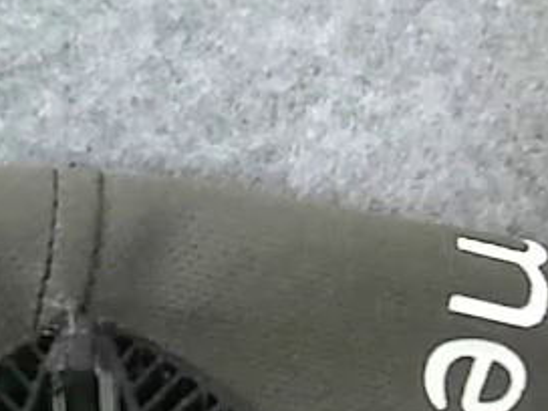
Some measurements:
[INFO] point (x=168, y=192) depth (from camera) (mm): 124
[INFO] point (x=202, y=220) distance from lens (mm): 125
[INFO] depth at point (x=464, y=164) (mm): 142
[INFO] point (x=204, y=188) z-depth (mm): 126
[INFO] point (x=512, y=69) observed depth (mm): 144
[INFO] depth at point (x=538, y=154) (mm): 145
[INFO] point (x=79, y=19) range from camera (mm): 130
